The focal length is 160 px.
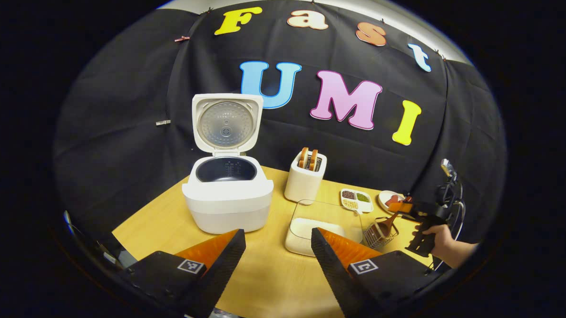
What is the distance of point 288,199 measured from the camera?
592 millimetres

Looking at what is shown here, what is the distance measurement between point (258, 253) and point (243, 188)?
22.1cm

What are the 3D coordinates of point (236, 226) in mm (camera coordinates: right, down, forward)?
(-122, 205, 354)

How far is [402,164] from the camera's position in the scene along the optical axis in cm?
69.6

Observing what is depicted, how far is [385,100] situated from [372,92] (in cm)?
9.1

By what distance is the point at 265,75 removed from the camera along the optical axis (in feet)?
2.235

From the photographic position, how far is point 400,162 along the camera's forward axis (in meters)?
0.699

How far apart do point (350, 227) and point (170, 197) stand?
703 mm

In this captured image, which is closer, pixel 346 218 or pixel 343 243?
pixel 343 243

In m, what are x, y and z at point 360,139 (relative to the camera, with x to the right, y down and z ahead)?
(0.415, -0.117, 0.738)

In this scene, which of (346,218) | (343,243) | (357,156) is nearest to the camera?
(343,243)

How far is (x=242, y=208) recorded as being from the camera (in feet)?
1.066

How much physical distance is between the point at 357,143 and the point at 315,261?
0.670 m

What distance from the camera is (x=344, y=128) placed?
736 mm

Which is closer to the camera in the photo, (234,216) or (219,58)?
(234,216)

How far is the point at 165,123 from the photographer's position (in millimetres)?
726

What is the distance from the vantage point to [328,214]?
535mm

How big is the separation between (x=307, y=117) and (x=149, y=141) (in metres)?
0.946

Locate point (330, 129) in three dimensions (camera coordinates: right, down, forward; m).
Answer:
(0.246, -0.174, 0.750)

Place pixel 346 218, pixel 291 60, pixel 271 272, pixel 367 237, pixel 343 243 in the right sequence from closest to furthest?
1. pixel 343 243
2. pixel 271 272
3. pixel 367 237
4. pixel 346 218
5. pixel 291 60

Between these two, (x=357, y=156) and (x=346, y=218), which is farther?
(x=357, y=156)

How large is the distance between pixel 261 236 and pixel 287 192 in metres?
0.227

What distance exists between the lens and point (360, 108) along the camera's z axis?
672 mm
